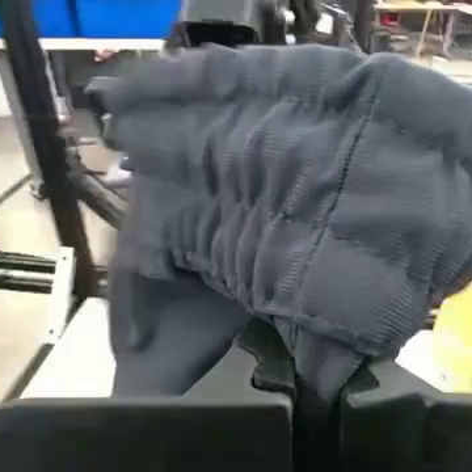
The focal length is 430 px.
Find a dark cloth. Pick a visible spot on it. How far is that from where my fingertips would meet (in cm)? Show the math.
Where the fingertips would meet: pixel (286, 310), depth ≈ 10.9 cm
Dark cloth: pixel (332, 178), depth ≈ 8.4 cm
Forward = object depth − fingertip depth = 8.4 − 10.9 = -2.5 cm
Right of the fingertips ≈ 0.7 cm
Down from the fingertips ≈ -3.0 cm
Distance = √(forward² + right² + down²) = √((-2.5)² + 0.7² + (-3.0)²) = 4.0 cm
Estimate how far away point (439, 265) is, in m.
0.085
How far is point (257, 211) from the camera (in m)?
0.091
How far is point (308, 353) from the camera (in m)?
0.075
